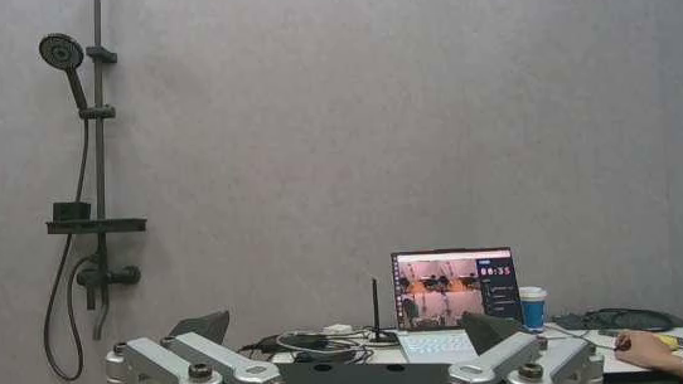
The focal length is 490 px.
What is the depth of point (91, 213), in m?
1.591
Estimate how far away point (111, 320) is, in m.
1.601
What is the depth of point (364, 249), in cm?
159.3
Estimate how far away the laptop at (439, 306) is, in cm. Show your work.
Actual size ≈ 34.0 cm
Edges: (396, 310), (518, 300)
Size in pixels = √((518 - 396)² + (310 - 300)²) = 122 px
Distance from the camera = focal length × actual size / size in pixels = 490 × 34.0 / 122 = 136.6 cm
